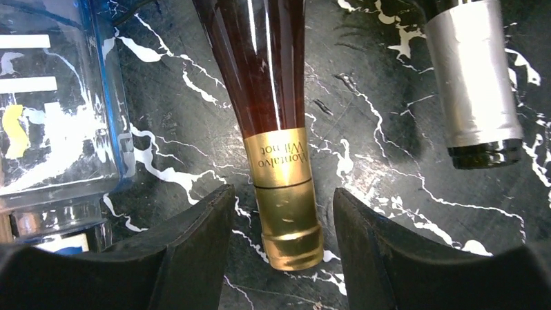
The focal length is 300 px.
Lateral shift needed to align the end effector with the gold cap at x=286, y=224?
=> Right by 2 millimetres.
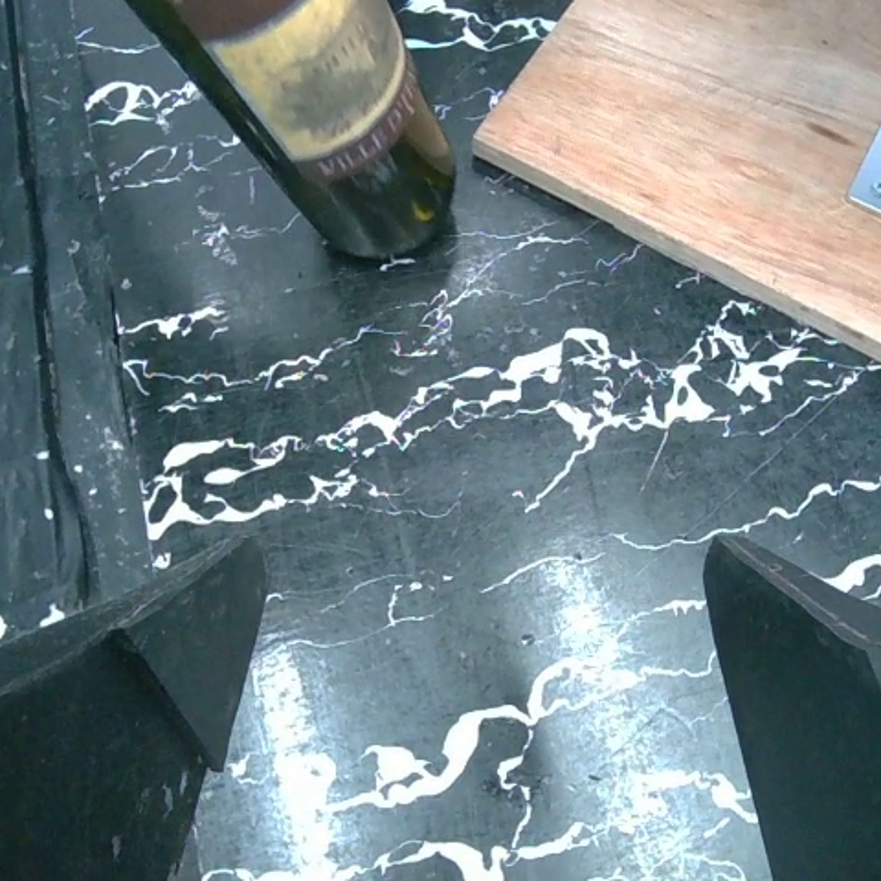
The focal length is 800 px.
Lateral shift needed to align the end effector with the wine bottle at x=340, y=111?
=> Left by 51 millimetres.
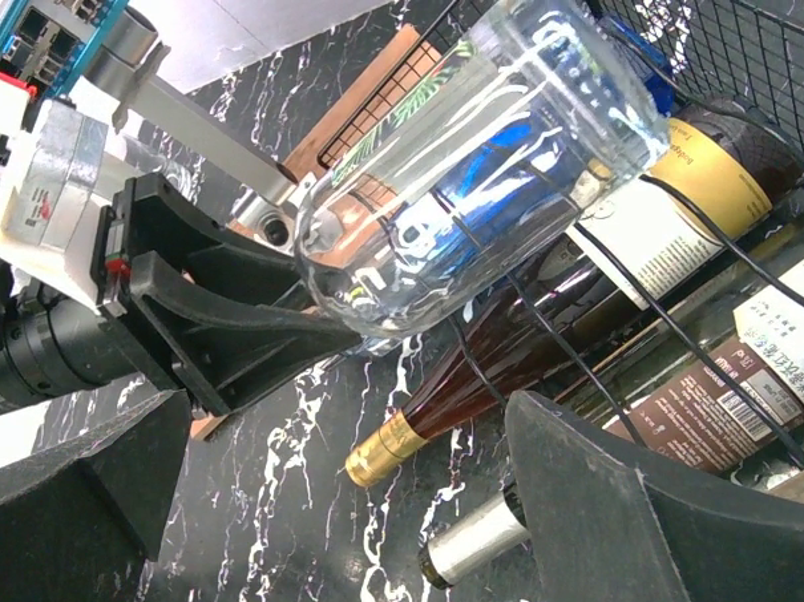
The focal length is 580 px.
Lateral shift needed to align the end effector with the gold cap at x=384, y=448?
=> Right by 24 millimetres.
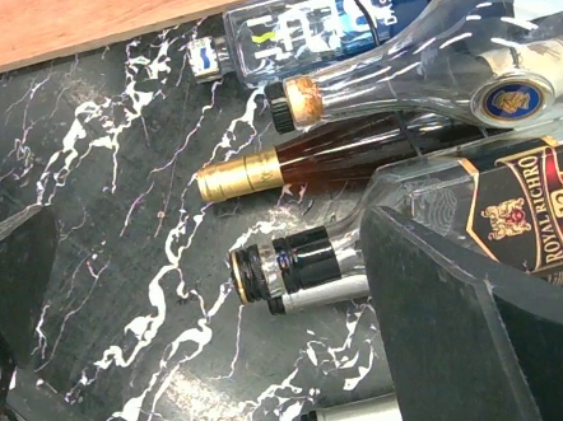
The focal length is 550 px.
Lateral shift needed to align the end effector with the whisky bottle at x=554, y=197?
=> Right by 158 millimetres.
